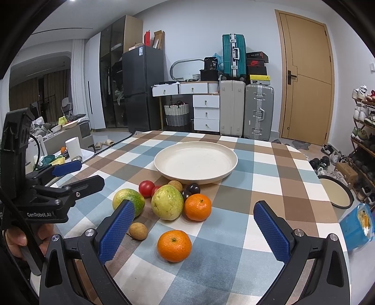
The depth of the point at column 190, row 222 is 20.4 centimeters.
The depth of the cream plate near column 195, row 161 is 36.9 centimeters.
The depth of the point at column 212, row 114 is 187.9 centimeters.
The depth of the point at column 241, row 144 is 48.4 centimeters.
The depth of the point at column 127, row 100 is 229.0 centimeters.
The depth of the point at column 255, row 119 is 165.7 centimeters.
